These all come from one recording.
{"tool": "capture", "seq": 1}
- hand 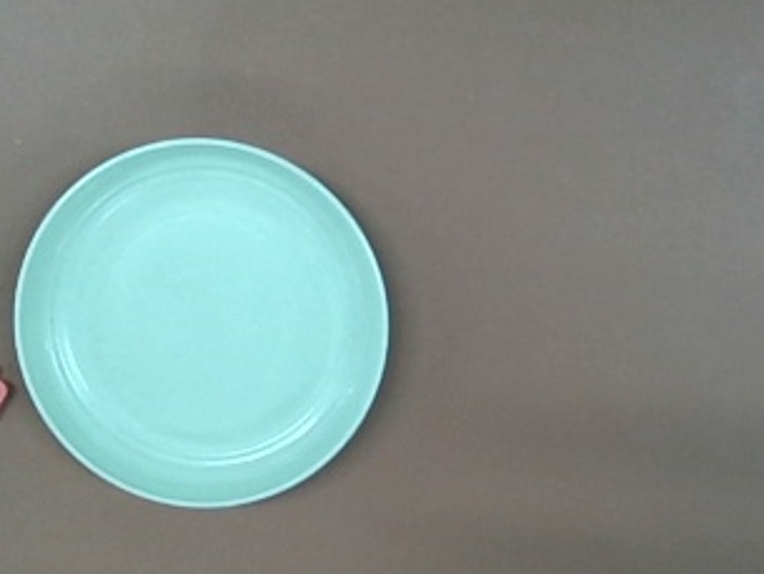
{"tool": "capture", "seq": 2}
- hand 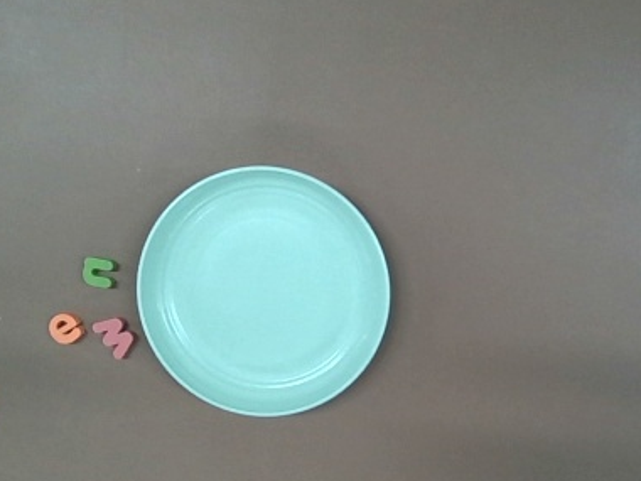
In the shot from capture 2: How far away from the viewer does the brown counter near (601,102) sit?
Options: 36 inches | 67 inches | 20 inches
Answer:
20 inches
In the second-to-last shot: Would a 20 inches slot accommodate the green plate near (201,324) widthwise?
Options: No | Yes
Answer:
Yes
